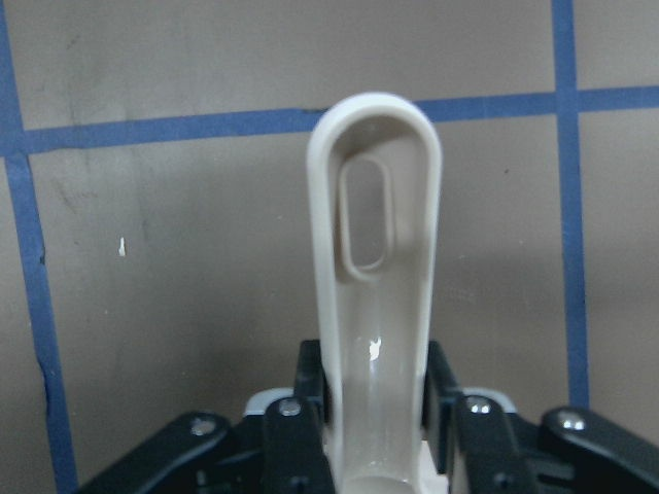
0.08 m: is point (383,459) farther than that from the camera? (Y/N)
Y
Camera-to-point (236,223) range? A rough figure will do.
0.21 m
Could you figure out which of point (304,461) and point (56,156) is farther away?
point (56,156)
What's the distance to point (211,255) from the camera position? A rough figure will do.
0.21 m
